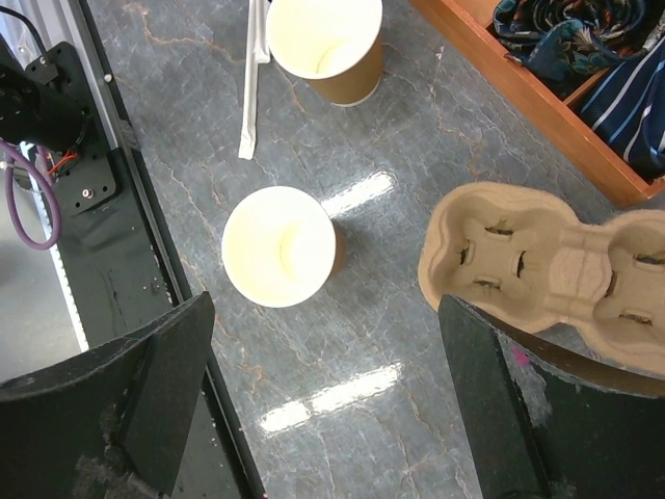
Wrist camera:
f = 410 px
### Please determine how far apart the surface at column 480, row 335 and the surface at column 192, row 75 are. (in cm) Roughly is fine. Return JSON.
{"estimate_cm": 43}

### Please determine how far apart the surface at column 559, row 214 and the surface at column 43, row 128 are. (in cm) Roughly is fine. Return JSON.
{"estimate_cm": 47}

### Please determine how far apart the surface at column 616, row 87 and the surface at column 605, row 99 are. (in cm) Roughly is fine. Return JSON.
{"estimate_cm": 1}

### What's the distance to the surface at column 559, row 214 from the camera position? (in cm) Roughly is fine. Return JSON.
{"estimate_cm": 28}

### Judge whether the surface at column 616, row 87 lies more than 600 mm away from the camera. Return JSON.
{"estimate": false}

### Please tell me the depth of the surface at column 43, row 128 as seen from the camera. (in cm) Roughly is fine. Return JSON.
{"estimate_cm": 40}

